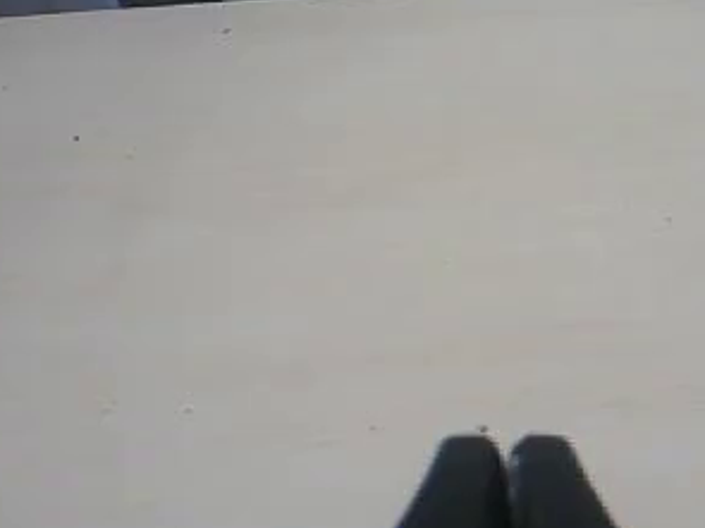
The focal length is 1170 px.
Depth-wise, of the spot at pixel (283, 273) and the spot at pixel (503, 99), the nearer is the spot at pixel (283, 273).
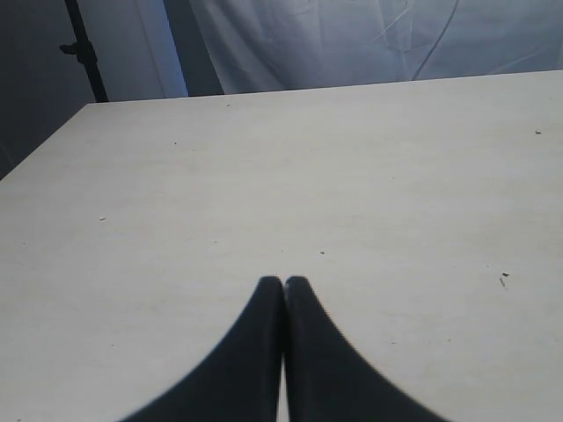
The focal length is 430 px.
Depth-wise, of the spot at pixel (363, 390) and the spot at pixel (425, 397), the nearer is the spot at pixel (363, 390).
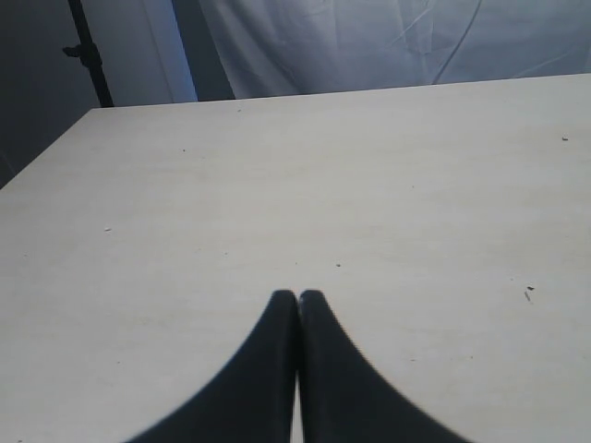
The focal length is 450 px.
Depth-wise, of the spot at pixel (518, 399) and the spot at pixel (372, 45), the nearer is the spot at pixel (518, 399).
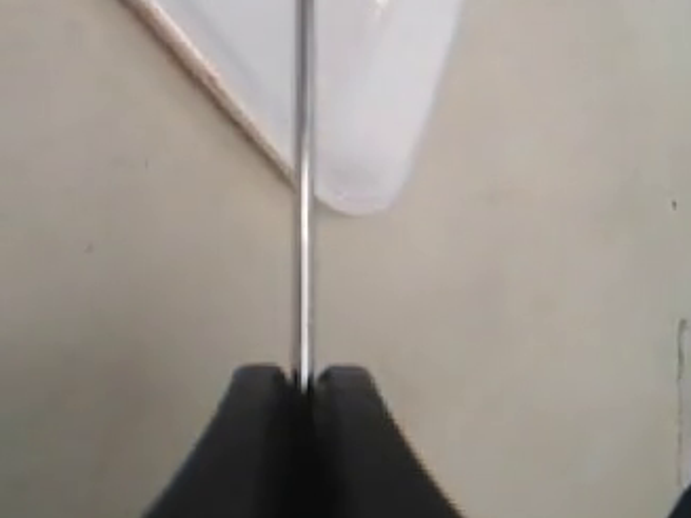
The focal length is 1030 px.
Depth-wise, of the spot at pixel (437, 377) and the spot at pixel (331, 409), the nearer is the spot at pixel (331, 409).
